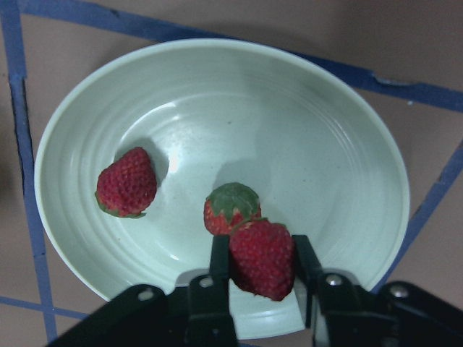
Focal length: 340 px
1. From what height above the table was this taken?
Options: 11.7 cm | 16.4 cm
16.4 cm
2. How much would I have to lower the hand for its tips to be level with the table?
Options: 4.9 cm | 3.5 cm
4.9 cm
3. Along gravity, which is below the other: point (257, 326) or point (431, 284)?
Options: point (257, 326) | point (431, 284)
point (431, 284)
